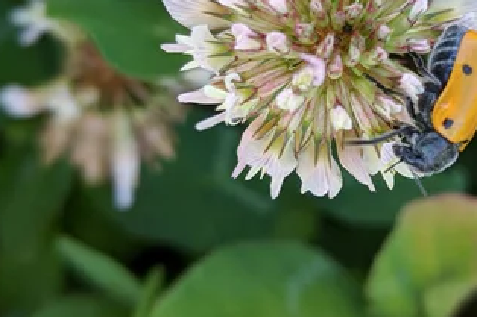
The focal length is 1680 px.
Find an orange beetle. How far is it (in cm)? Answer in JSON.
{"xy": [447, 100], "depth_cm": 10.4}
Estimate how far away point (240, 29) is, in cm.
10.1
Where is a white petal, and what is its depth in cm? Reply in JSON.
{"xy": [123, 163], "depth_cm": 13.2}
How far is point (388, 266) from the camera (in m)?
0.13
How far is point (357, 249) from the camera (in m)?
0.14
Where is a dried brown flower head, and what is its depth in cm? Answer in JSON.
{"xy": [94, 108], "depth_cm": 13.3}
